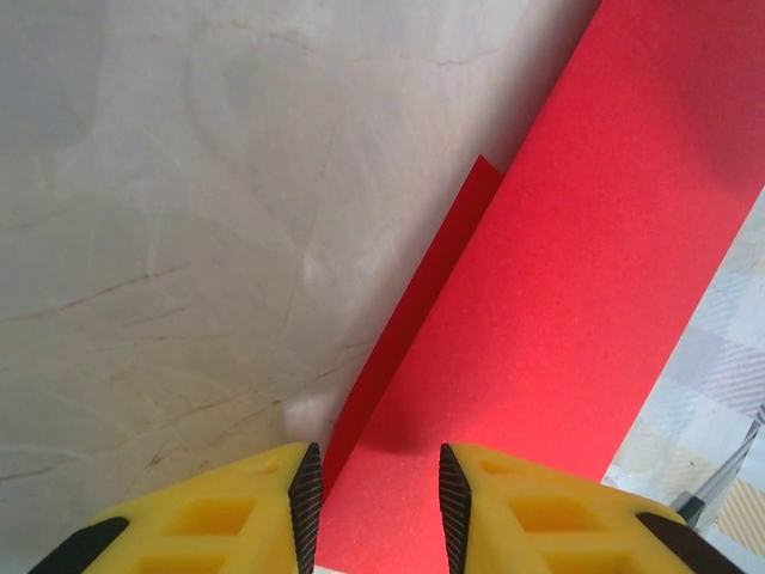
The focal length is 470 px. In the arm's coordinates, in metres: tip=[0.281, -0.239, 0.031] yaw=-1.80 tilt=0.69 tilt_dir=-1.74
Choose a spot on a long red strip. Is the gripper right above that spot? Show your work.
Long red strip: at (543, 346)
Going straight down, the gripper lands at: (360, 449)
Error right in the image ≈ 0.043 m
Error up in the image ≈ 0.014 m
Image right, in the arm's axes = (cos(yaw), sin(yaw)) = (cos(-1.80), sin(-1.80)) = (-0.227, -0.974)
Image up, in the arm's axes = (-sin(yaw), cos(yaw)) = (0.974, -0.227)
Move = error right · image right + error up · image up = 0.043 · (-0.227, -0.974) + 0.014 · (0.974, -0.227) = (0.004, -0.045) m
Target = tip + move = (0.281, -0.239) + (0.004, -0.045) = (0.285, -0.284) m
Distance to move = √(0.004² + (-0.045)²) = 0.045 m
Lined up (within 0.02 m)? 0.045 ≥ 0.02, so no
